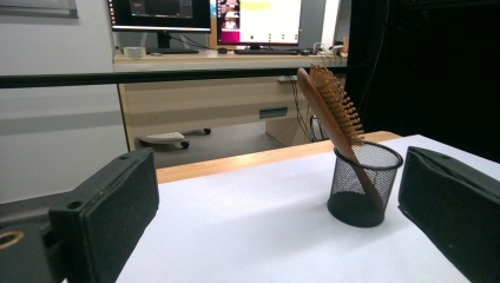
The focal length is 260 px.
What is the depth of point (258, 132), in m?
2.413
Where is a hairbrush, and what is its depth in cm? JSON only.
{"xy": [331, 105], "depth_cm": 29.9}
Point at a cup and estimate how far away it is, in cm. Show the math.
Pixel: (355, 209)
Opposite edges: (346, 223), (372, 142)
Span in the image = sqrt((372 - 346)^2 + (223 - 142)^2) = 85 px
Real span ≈ 12.6 cm
Depth = focal length * real span / span in the image = 260 * 12.6 / 85 = 38.5 cm
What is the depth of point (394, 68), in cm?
149.3
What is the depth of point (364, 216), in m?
0.352
